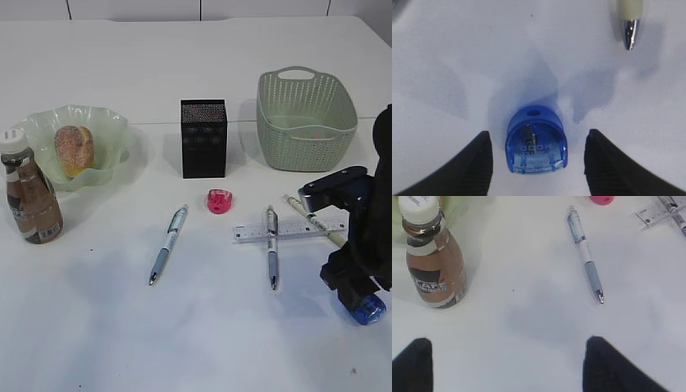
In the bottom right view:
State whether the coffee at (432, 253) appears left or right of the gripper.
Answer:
I'd say left.
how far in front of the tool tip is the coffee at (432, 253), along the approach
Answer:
22.0 centimetres ahead.
